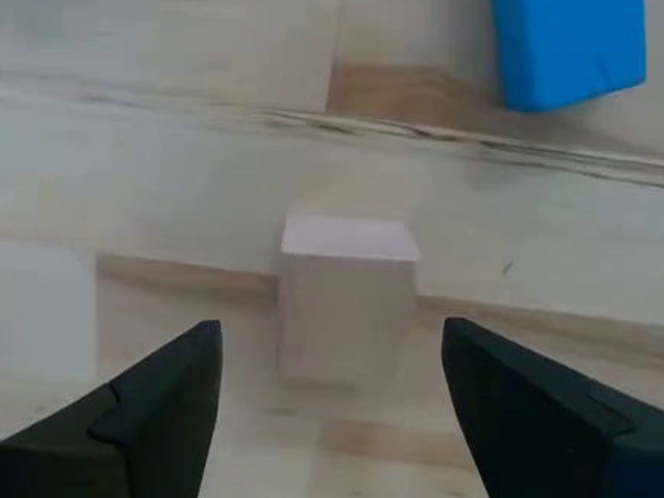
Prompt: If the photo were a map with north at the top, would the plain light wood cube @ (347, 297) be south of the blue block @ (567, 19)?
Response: yes

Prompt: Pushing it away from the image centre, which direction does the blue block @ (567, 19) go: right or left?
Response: right

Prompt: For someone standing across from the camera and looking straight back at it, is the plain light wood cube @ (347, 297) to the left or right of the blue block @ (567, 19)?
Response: right

